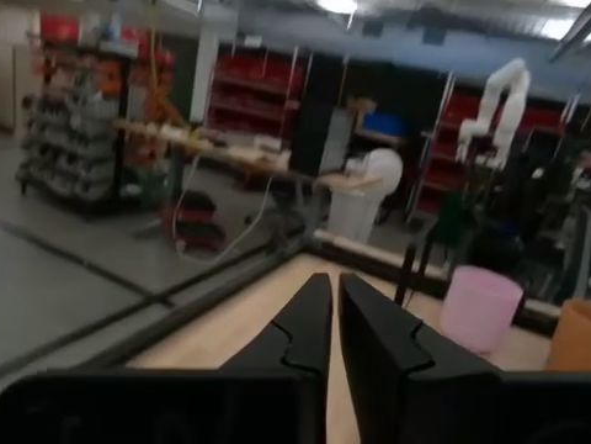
Depth-wise, of pixel column 233, row 62 and pixel column 78, row 195, the nearer is pixel column 78, row 195.
Relative to pixel column 200, row 364, pixel column 233, row 21 is further back by 4.37 m.
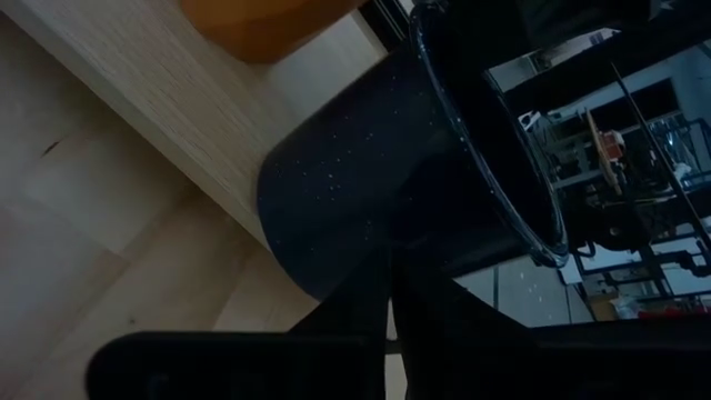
Depth-wise, of pixel column 382, row 292 and pixel column 442, row 122, the nearer is pixel column 382, row 292.
Relative to pixel column 397, row 128, pixel column 210, row 291 is further back by 0.06 m.
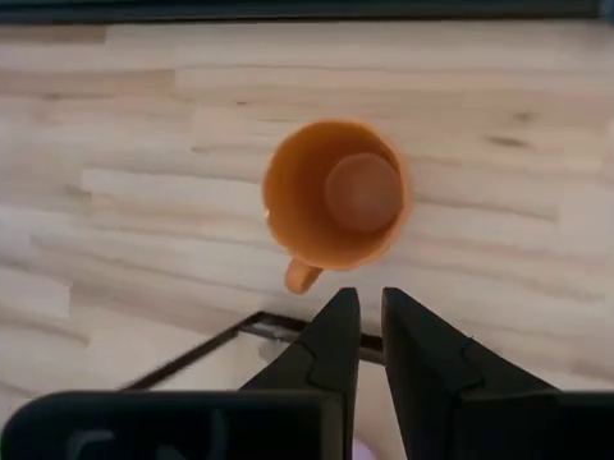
Depth-wise, of pixel column 230, row 303 and pixel column 17, row 182, the nearer is pixel column 230, row 303.
Relative to pixel column 136, row 72, pixel column 55, row 316 is further back by 0.07 m.
